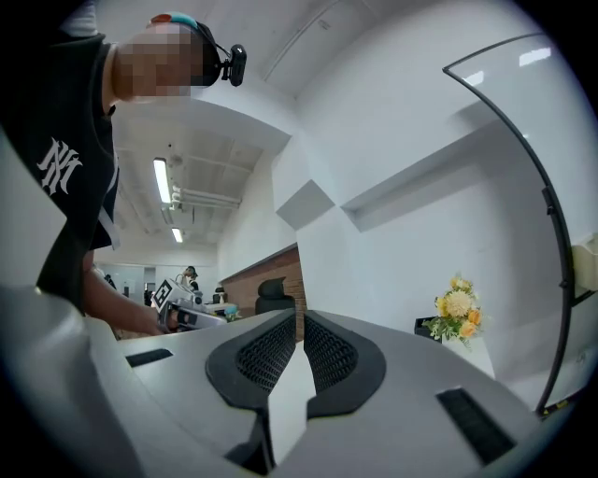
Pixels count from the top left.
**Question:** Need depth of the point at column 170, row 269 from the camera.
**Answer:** 3670 mm

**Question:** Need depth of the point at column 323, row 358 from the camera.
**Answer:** 79 mm

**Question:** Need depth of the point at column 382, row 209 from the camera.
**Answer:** 726 mm

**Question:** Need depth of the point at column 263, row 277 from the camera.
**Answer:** 1875 mm

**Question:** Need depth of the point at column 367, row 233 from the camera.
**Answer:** 791 mm

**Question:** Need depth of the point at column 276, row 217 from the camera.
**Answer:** 1447 mm

